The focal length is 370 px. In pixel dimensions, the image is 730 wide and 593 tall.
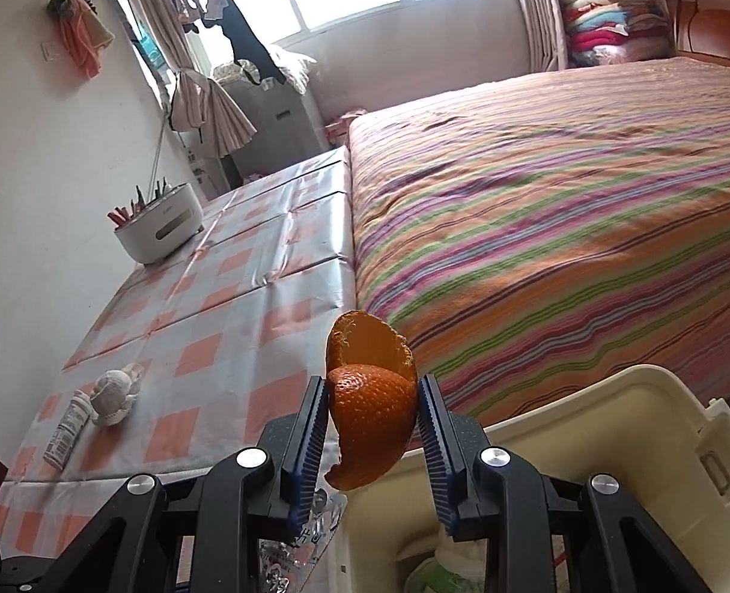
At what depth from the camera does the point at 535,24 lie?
1.899m

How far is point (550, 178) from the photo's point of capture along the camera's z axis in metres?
0.386

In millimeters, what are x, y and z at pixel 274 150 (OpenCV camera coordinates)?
(-540, -866, 2032)

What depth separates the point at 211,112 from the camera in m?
1.542

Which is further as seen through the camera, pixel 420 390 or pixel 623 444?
pixel 623 444

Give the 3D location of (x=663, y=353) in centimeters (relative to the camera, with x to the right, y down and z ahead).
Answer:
(30.8, 5.9, 28.7)

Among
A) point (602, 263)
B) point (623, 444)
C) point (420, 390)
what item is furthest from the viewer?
point (602, 263)

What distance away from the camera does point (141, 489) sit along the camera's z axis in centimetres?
6.1

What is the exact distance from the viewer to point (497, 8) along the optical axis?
1.959m

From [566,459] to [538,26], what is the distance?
2885 mm

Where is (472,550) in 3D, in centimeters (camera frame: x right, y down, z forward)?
(6.7, 15.9, 18.5)

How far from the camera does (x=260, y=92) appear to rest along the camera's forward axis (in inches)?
69.59

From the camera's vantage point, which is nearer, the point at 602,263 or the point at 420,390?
the point at 420,390

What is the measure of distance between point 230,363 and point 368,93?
2.517m

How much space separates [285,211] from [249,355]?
385 mm

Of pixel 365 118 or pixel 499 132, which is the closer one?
pixel 499 132

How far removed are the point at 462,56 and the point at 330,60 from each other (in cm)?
94.4

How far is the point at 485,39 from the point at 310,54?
4.173 feet

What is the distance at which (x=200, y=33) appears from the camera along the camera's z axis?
5.180 ft

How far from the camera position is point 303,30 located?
81.35 inches

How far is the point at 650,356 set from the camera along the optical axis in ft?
0.939

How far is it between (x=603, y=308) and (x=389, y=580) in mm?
270

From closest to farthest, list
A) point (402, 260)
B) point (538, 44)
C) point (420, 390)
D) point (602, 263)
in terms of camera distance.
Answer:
point (420, 390)
point (602, 263)
point (402, 260)
point (538, 44)
